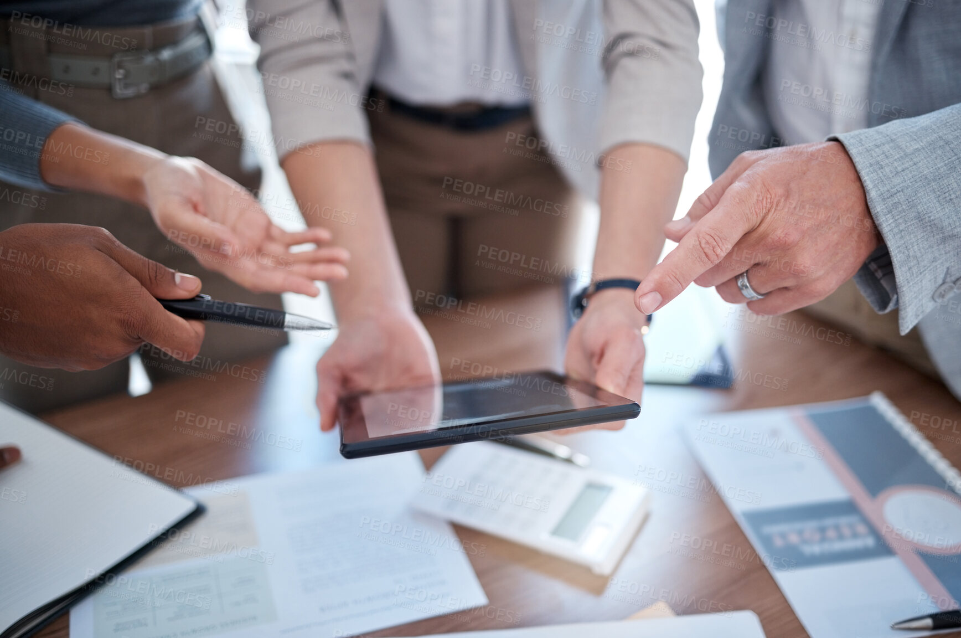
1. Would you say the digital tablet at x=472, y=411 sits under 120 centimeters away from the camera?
yes
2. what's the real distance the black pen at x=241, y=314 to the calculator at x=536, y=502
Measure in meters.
0.29 meters
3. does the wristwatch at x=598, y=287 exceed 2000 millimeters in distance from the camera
no
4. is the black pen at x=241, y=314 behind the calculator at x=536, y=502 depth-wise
no
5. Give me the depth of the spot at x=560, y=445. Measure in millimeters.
794 millimeters
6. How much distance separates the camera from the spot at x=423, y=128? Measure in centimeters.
108 centimeters
